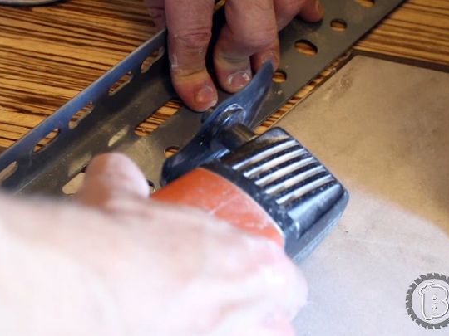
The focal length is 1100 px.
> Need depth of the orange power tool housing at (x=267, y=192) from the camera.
22.5 in.
